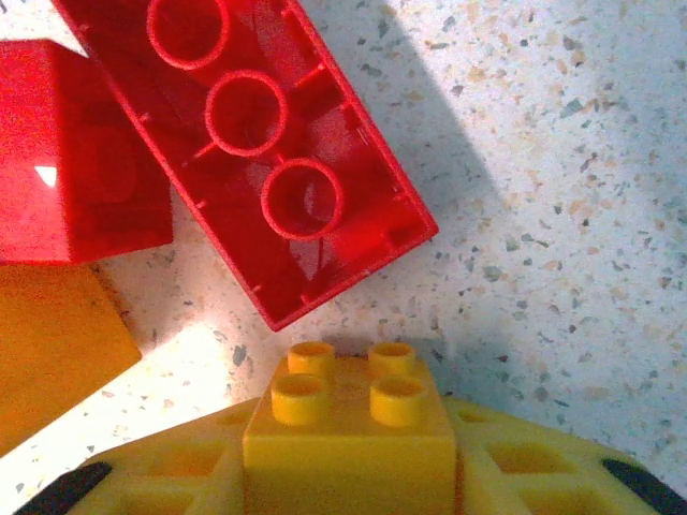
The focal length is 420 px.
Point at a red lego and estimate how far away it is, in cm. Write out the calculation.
Pixel: (84, 190)
Opposite edges: (85, 59), (85, 261)
Size in the image = 261 - 59 = 202 px
True size ≈ 3.1 cm
Distance = focal length × true size / size in the image = 420 × 3.1 / 202 = 6.4 cm
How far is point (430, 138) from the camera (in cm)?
8.5
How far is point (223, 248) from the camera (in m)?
0.067
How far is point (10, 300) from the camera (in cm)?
7.0
